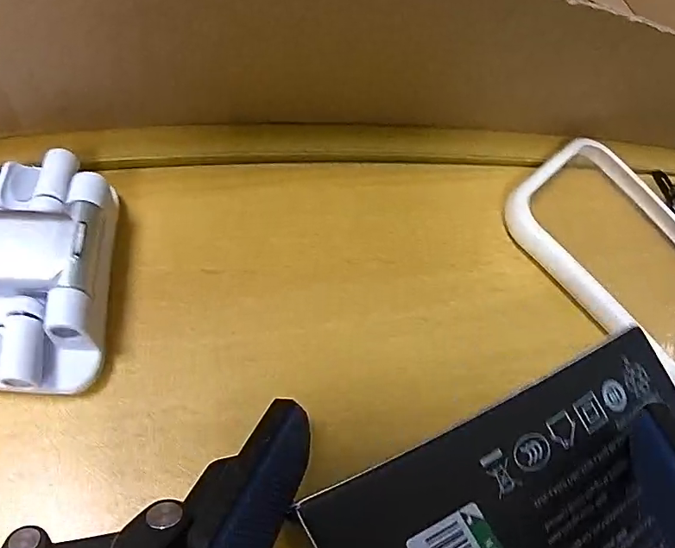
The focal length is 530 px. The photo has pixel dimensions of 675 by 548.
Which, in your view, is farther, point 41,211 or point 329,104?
point 329,104

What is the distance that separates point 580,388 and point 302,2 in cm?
11.5

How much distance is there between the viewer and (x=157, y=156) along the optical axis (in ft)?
0.53

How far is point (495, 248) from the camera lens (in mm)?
178

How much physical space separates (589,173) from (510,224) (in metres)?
0.06

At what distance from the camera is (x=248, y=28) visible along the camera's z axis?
0.411 feet

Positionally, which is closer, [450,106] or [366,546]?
[366,546]

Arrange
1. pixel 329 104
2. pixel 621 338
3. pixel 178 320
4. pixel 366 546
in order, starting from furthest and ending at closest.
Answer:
pixel 329 104 → pixel 178 320 → pixel 621 338 → pixel 366 546

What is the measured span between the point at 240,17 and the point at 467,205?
4.11 inches

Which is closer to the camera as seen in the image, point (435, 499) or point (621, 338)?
point (435, 499)

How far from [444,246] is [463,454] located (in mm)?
87

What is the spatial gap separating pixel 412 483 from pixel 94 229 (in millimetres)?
97

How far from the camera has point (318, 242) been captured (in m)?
0.16

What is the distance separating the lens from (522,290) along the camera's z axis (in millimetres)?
172

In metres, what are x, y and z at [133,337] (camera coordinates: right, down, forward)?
(-0.056, 0.017, 0.136)

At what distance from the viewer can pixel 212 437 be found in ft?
0.42

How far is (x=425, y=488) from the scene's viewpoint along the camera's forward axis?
9.6cm

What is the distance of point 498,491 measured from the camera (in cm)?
9.7

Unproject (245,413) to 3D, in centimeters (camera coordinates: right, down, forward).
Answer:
(-2.5, 3.6, 13.4)

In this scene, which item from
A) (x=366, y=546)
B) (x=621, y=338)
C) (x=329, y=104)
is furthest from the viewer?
(x=329, y=104)

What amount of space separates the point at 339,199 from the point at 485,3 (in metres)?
0.08

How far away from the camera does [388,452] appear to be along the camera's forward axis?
5.39 inches

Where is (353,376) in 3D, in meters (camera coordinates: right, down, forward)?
(0.004, 0.028, 0.145)
